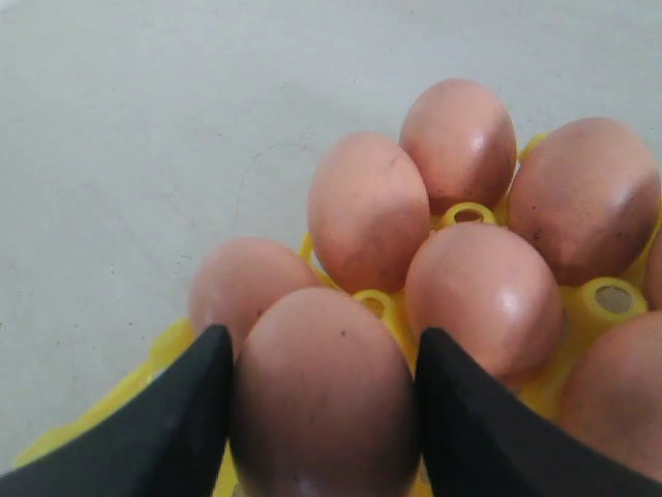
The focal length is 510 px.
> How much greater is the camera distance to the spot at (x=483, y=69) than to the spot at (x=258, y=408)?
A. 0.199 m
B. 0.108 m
A.
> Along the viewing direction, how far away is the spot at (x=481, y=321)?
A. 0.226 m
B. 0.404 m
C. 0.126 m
C.
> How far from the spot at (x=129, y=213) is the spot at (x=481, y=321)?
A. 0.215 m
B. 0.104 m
A.
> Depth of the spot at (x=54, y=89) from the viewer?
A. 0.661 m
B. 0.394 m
B.
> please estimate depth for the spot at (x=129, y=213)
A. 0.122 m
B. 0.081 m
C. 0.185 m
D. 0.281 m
D.
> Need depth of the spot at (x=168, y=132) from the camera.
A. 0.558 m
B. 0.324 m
B.
